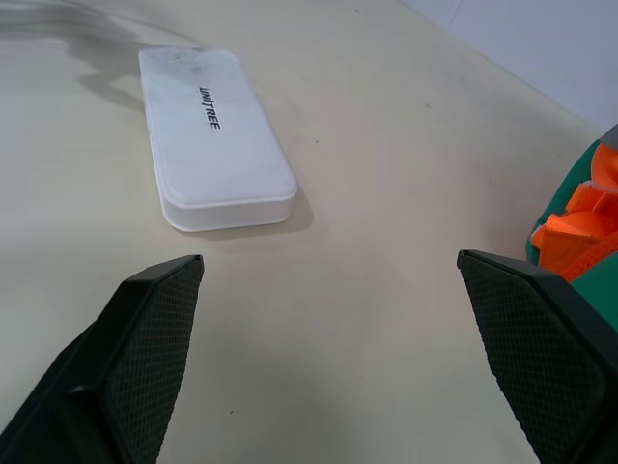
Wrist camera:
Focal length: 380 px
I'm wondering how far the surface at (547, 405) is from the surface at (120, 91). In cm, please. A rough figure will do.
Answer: about 32 cm
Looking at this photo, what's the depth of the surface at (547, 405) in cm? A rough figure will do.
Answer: about 7 cm
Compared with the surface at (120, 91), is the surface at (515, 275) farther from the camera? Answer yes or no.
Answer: no
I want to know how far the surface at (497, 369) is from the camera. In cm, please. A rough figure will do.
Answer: about 8 cm
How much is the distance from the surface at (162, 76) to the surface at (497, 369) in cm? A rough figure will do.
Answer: about 27 cm
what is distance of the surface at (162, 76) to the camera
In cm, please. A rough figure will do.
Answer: about 26 cm
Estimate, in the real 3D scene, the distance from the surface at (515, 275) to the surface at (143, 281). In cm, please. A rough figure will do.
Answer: about 7 cm
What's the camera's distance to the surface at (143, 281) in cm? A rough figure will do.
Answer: about 7 cm
